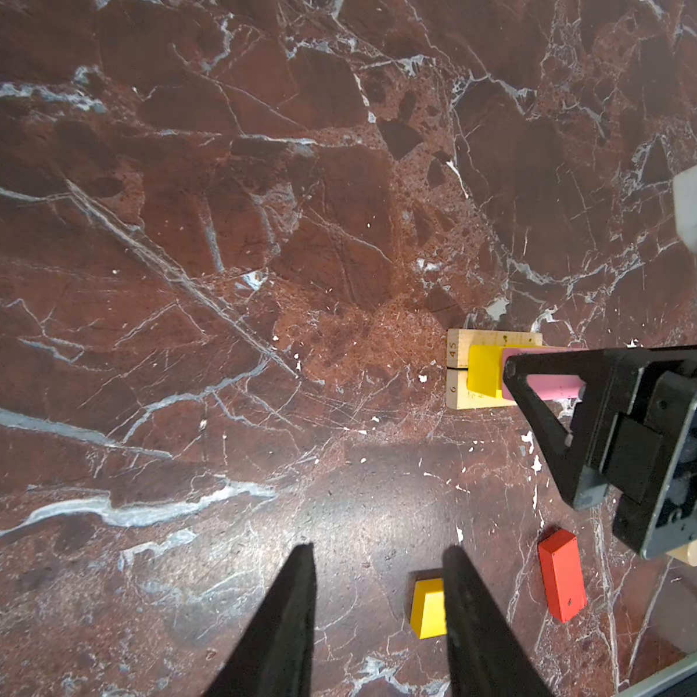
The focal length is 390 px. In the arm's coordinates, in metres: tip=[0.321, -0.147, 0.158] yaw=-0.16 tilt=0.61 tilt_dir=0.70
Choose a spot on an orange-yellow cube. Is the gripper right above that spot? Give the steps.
Orange-yellow cube: at (427, 618)
Spot straight below the gripper: (274, 437)
Gap right in the picture ≈ 0.098 m
Gap up in the picture ≈ -0.121 m
Picture right, in the arm's axes = (cos(yaw), sin(yaw)) = (cos(-0.16), sin(-0.16)) = (0.987, -0.159)
Picture up, in the arm's axes = (-sin(yaw), cos(yaw)) = (0.159, 0.987)
Move = gap right × picture right + gap up × picture up = 0.098 × (0.987, -0.159) + (-0.121) × (0.159, 0.987) = (0.077, -0.135) m
New position = tip + move = (0.321, -0.147) + (0.077, -0.135) = (0.398, -0.282) m
Length of the move = √(0.077² + (-0.135)²) = 0.155 m
Lined up (within 0.02 m)? 0.155 ≥ 0.02, so no
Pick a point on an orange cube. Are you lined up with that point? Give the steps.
Orange cube: at (559, 555)
Spot straight below the gripper: (274, 437)
Gap right in the picture ≈ 0.218 m
Gap up in the picture ≈ -0.108 m
Picture right, in the arm's axes = (cos(yaw), sin(yaw)) = (cos(-0.16), sin(-0.16)) = (0.987, -0.159)
Picture up, in the arm's axes = (-sin(yaw), cos(yaw)) = (0.159, 0.987)
Move = gap right × picture right + gap up × picture up = 0.218 × (0.987, -0.159) + (-0.108) × (0.159, 0.987) = (0.198, -0.141) m
New position = tip + move = (0.321, -0.147) + (0.198, -0.141) = (0.519, -0.288) m
Length of the move = √(0.198² + (-0.141)²) = 0.243 m
Lined up (within 0.02 m)? 0.243 ≥ 0.02, so no
